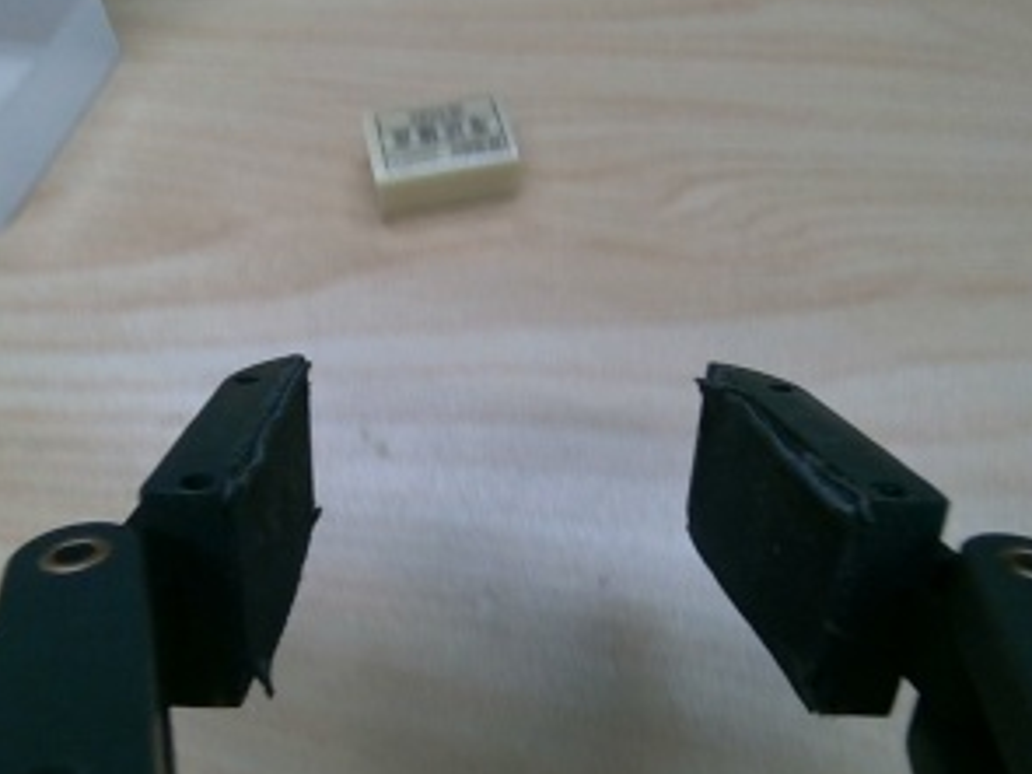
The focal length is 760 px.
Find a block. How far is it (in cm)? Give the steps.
Location: (442, 148)
Edge pixels: (373, 167), (514, 141)
Size in the image = sqrt((514 - 373)**2 + (167 - 141)**2) = 143 px
Real size ~ 3.2 cm
Distance = focal length * real size / size in the image = 760 * 3.2 / 143 = 17.0 cm
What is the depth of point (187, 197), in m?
0.18
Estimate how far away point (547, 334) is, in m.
0.15
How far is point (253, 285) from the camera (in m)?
0.17
